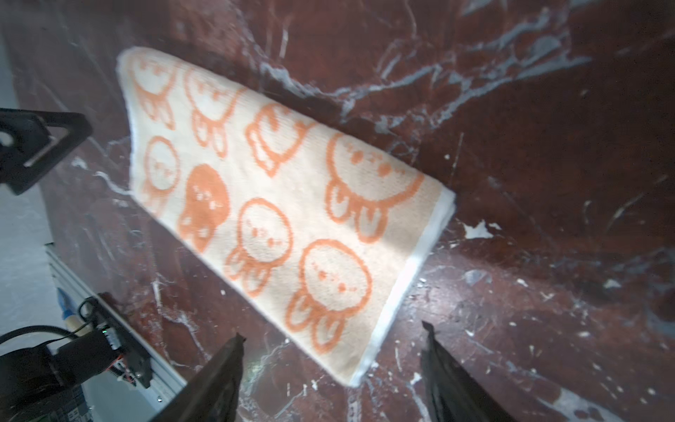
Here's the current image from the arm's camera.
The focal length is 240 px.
The range from the camera to the spot at pixel <85, 85> is 27.8 cm.
Straight-line distance, the spot at pixel <317, 59> to the spot at pixel <573, 44>: 11.2 cm.
The spot at pixel <522, 286> appears at a camera distance of 11.4 cm.
The scene depth at the spot at pixel <595, 288> is 10.2 cm.
